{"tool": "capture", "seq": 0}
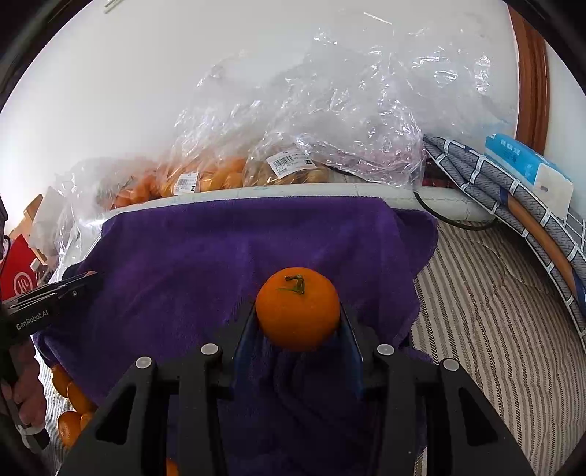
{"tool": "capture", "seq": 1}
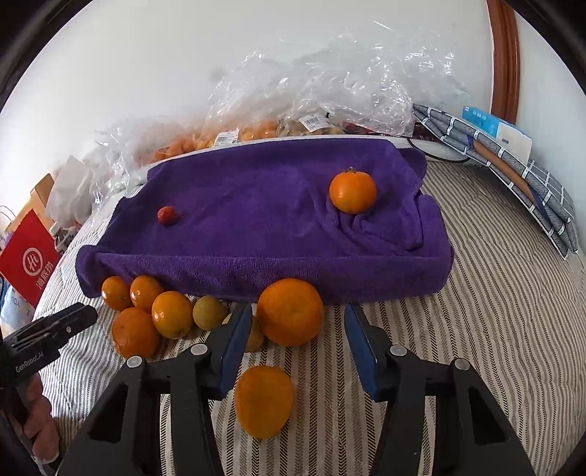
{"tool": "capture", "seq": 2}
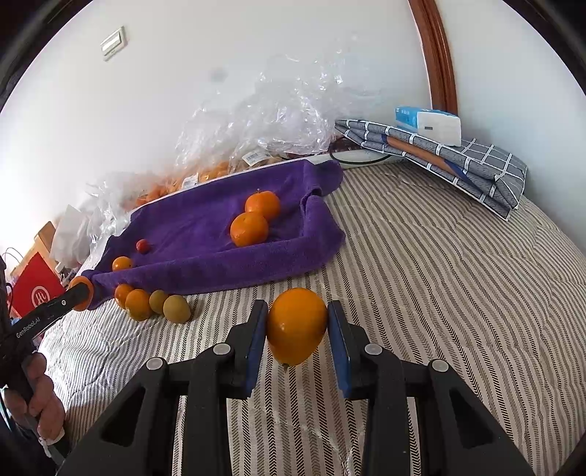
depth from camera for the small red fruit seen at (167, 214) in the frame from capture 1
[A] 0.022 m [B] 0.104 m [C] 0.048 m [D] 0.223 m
D
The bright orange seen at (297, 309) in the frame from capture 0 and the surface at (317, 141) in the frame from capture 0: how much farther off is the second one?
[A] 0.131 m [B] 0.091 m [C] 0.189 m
A
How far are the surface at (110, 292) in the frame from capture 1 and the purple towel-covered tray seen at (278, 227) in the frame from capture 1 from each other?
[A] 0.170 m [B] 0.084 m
A
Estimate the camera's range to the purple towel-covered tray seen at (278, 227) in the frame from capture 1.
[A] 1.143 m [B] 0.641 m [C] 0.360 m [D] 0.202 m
D
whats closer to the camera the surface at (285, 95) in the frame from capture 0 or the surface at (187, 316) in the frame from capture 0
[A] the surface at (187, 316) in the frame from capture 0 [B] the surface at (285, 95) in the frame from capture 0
A
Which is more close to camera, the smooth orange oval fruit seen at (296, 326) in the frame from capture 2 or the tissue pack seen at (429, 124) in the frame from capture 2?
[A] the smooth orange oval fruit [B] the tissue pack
A
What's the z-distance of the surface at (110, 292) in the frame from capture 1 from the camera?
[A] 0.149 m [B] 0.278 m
A
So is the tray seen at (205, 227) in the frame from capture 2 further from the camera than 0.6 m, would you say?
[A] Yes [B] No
B
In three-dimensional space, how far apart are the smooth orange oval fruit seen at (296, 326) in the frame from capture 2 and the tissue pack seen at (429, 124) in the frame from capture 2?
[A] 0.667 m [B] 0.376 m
B
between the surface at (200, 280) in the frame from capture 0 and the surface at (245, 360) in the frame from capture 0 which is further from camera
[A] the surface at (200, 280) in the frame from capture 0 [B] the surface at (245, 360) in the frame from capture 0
A
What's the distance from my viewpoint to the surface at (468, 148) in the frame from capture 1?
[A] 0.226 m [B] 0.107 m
A
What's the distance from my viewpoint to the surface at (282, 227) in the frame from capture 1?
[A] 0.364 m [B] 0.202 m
B
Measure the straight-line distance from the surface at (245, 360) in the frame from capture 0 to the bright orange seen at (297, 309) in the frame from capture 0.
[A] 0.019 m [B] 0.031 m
B
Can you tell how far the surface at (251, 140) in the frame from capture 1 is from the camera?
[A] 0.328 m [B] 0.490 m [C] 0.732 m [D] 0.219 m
A
